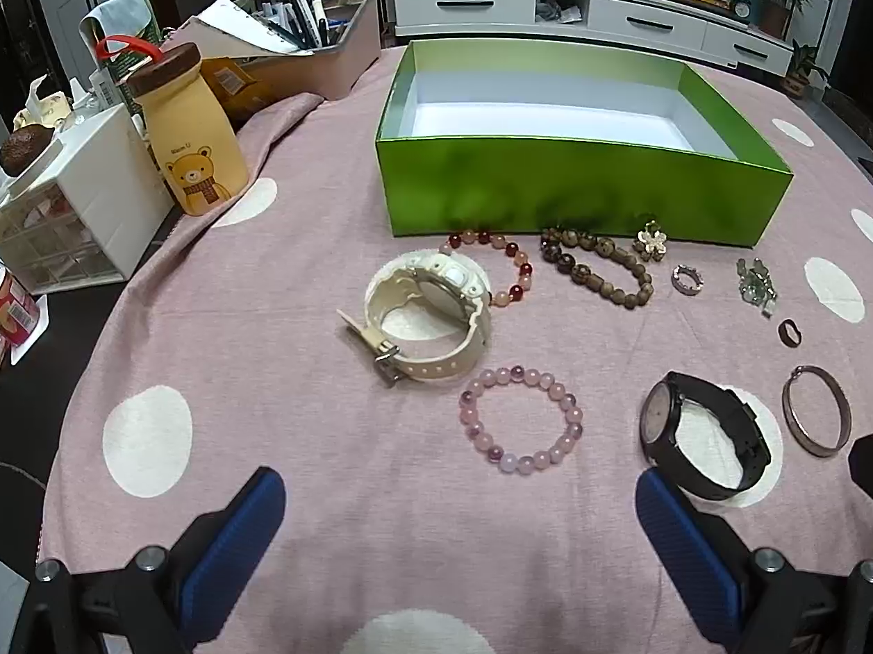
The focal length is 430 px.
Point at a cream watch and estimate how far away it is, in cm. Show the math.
Position in the image: (437, 278)
Endpoints: (374, 354), (483, 281)
Size in the image = sqrt((483 - 374)^2 + (354 - 281)^2) = 131 px
Physical size ≈ 6.4 cm
Depth = focal length * physical size / size in the image = 430 * 6.4 / 131 = 21.0 cm
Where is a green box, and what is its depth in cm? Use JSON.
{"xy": [545, 155], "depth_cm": 22.0}
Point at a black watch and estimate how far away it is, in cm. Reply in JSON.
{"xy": [660, 412], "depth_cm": 18.1}
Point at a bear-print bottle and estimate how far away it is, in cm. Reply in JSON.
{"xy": [194, 143], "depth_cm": 25.7}
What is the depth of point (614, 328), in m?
0.232
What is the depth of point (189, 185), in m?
0.279
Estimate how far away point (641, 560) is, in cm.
16.4
